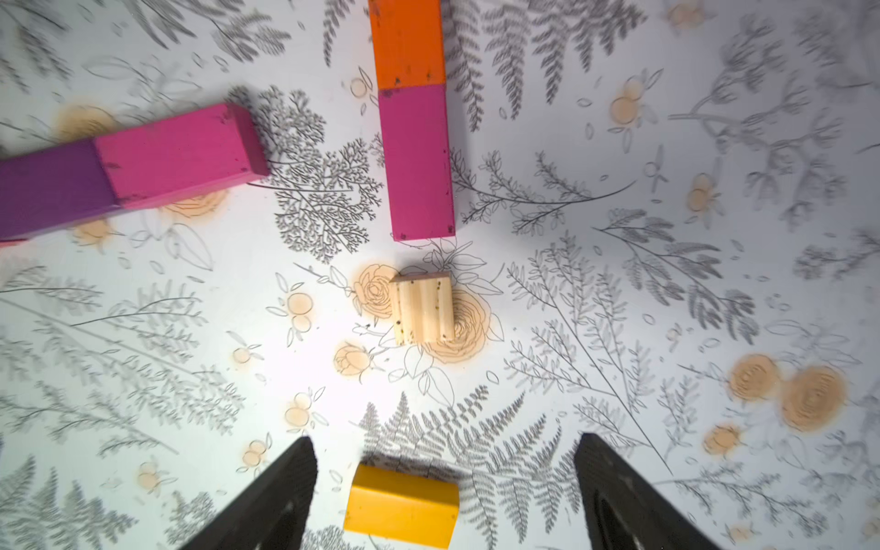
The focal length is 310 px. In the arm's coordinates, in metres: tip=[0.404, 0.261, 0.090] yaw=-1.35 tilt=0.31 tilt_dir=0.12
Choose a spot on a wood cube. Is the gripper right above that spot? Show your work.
Wood cube: pixel (423, 319)
Going straight down, the gripper lands at: (441, 356)
Gap right in the image: about -0.009 m
Gap up in the image: about 0.023 m
Image right, in the arm's axes = (cos(yaw), sin(yaw)) = (cos(-1.35), sin(-1.35)) = (0.219, -0.976)
Image up, in the arm's axes = (-sin(yaw), cos(yaw)) = (0.976, 0.219)
Move = gap right * image right + gap up * image up = -0.009 * (0.219, -0.976) + 0.023 * (0.976, 0.219) = (0.020, 0.014) m
Target = tip + move = (0.404, 0.261) + (0.020, 0.014) = (0.424, 0.275) m
Distance to move = sqrt(0.020^2 + 0.014^2) = 0.024 m
Lined up (within 0.02 m)? 0.024 >= 0.02, so no
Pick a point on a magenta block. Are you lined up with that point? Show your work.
Magenta block: pixel (410, 107)
Going straight down, the gripper lands at: (441, 356)
Gap right in the image: about -0.014 m
Gap up in the image: about 0.111 m
Image right, in the arm's axes = (cos(yaw), sin(yaw)) = (cos(-1.35), sin(-1.35)) = (0.219, -0.976)
Image up, in the arm's axes = (-sin(yaw), cos(yaw)) = (0.976, 0.219)
Move = gap right * image right + gap up * image up = -0.014 * (0.219, -0.976) + 0.111 * (0.976, 0.219) = (0.105, 0.038) m
Target = tip + move = (0.404, 0.261) + (0.105, 0.038) = (0.509, 0.299) m
Distance to move = sqrt(0.105^2 + 0.038^2) = 0.112 m
Lined up (within 0.02 m)? 0.112 >= 0.02, so no
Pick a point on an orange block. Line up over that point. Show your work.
Orange block: pixel (408, 21)
Going straight down, the gripper lands at: (441, 356)
Gap right in the image: about -0.016 m
Gap up in the image: about 0.141 m
Image right, in the arm's axes = (cos(yaw), sin(yaw)) = (cos(-1.35), sin(-1.35)) = (0.219, -0.976)
Image up, in the arm's axes = (-sin(yaw), cos(yaw)) = (0.976, 0.219)
Move = gap right * image right + gap up * image up = -0.016 * (0.219, -0.976) + 0.141 * (0.976, 0.219) = (0.134, 0.046) m
Target = tip + move = (0.404, 0.261) + (0.134, 0.046) = (0.538, 0.307) m
Distance to move = sqrt(0.134^2 + 0.046^2) = 0.142 m
Lined up already (within 0.02 m)? 0.142 >= 0.02, so no
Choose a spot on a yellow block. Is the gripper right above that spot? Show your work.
Yellow block: pixel (401, 507)
Going straight down, the gripper lands at: (441, 356)
Gap right in the image: about -0.021 m
Gap up in the image: about -0.074 m
Image right, in the arm's axes = (cos(yaw), sin(yaw)) = (cos(-1.35), sin(-1.35)) = (0.219, -0.976)
Image up, in the arm's axes = (-sin(yaw), cos(yaw)) = (0.976, 0.219)
Move = gap right * image right + gap up * image up = -0.021 * (0.219, -0.976) + (-0.074) * (0.976, 0.219) = (-0.077, 0.004) m
Target = tip + move = (0.404, 0.261) + (-0.077, 0.004) = (0.327, 0.265) m
Distance to move = sqrt((-0.077)^2 + 0.004^2) = 0.077 m
Lined up (within 0.02 m)? 0.077 >= 0.02, so no
